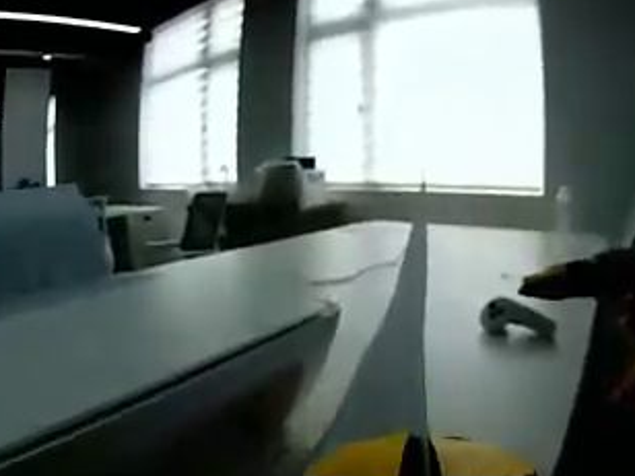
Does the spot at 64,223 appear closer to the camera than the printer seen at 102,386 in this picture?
nope

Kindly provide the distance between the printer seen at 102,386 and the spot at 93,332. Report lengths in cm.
11.3 cm

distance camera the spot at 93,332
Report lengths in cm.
33.8 cm

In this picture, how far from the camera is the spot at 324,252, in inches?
57.6 in

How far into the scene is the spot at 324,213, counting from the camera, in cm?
280.3 cm

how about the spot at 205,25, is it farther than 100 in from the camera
yep

